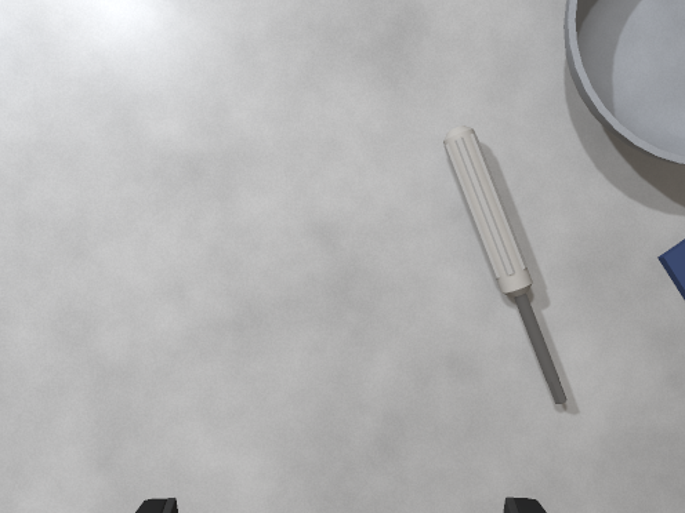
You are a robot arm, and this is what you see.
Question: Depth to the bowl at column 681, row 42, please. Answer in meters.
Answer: 0.254 m

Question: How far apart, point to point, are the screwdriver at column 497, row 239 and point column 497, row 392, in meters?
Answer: 0.067 m

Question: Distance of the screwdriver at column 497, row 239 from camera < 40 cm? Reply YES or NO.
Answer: YES

